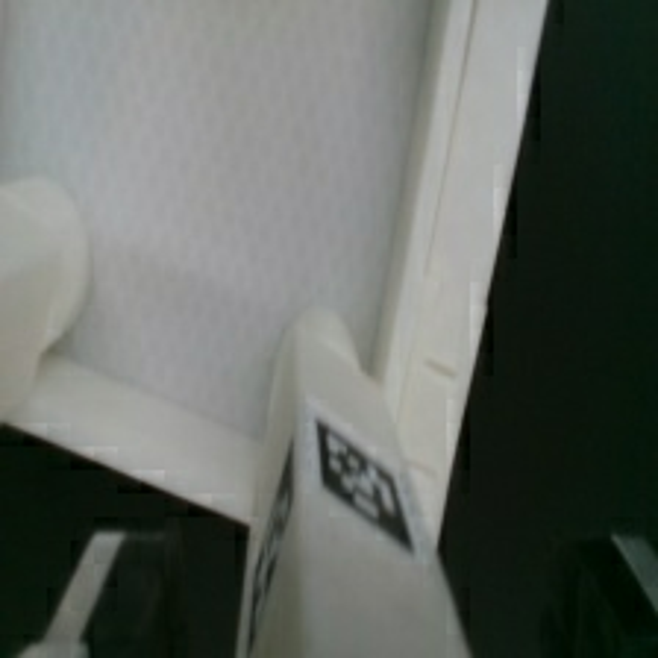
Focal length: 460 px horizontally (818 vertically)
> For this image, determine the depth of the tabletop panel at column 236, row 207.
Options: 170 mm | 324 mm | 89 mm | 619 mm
170 mm
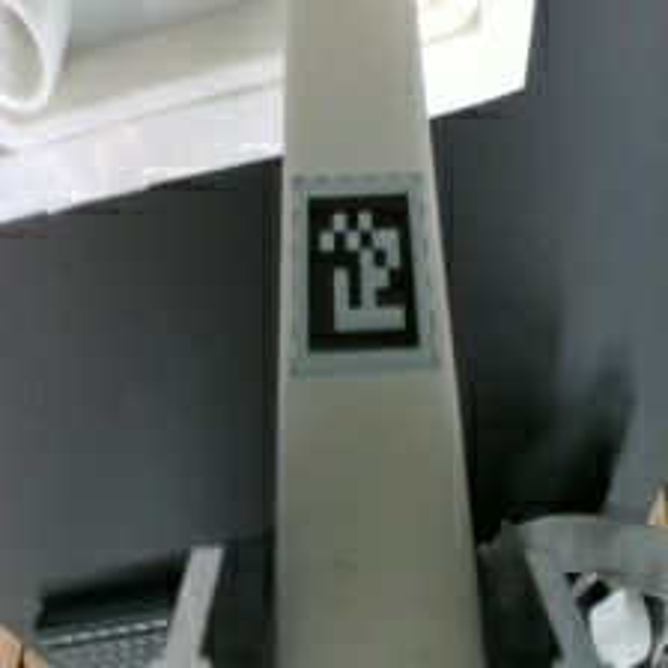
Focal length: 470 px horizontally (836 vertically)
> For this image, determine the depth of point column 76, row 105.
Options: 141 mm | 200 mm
200 mm
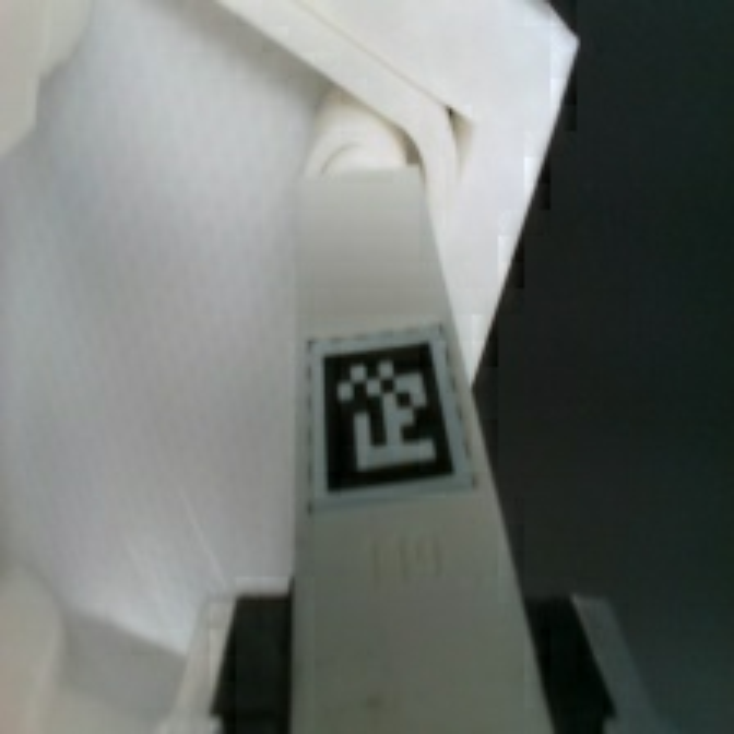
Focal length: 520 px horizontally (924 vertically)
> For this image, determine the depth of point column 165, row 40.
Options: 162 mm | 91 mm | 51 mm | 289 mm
162 mm
